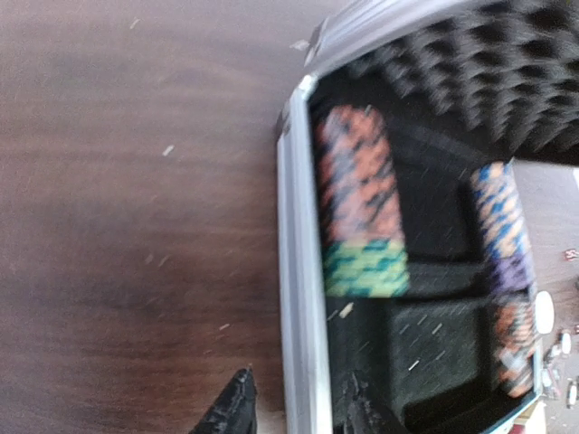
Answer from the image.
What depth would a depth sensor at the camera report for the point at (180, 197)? 139 millimeters
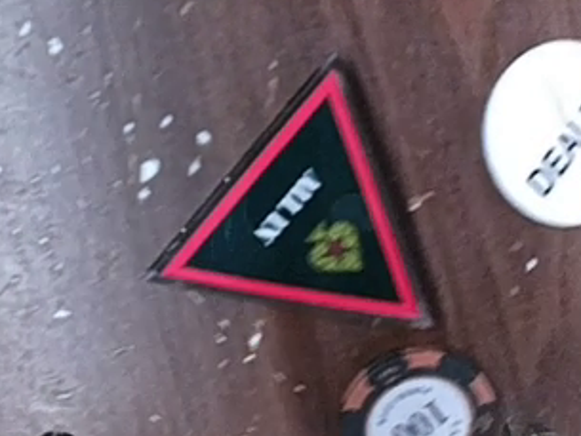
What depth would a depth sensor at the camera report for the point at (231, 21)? 153 millimeters
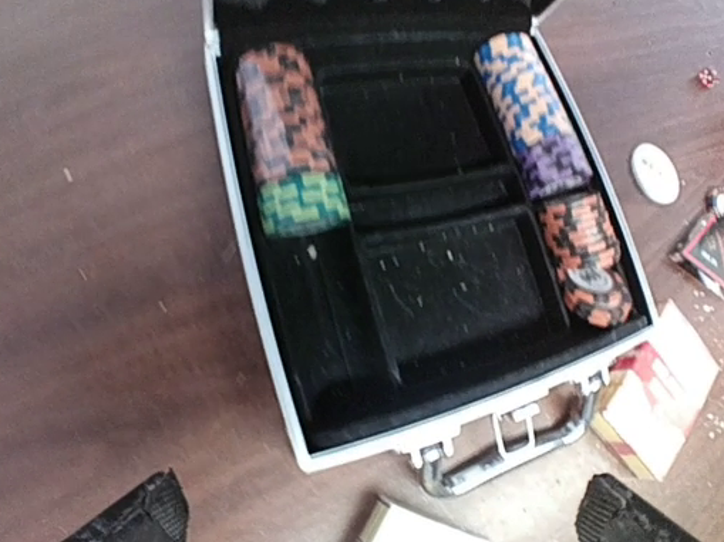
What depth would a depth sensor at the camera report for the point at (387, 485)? 212 millimeters
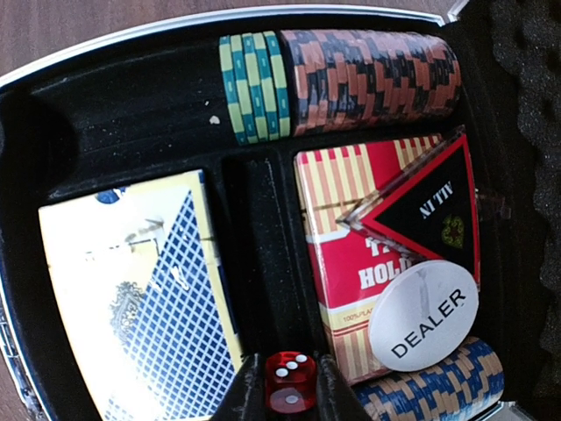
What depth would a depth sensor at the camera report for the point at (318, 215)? 101 millimeters
